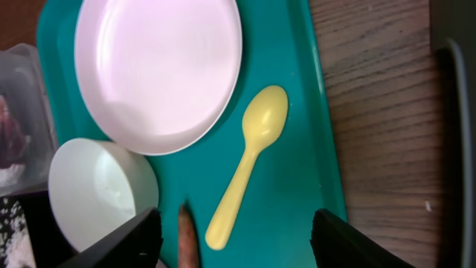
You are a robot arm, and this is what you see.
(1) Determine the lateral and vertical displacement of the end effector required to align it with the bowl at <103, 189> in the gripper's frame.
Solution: Left by 147 mm, down by 95 mm.
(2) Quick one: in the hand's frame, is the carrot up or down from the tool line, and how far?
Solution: Down by 120 mm.
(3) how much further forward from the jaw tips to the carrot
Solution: Approx. 89 mm.
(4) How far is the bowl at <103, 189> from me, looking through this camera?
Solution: Approx. 264 mm.
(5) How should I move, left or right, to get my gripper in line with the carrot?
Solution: Left.
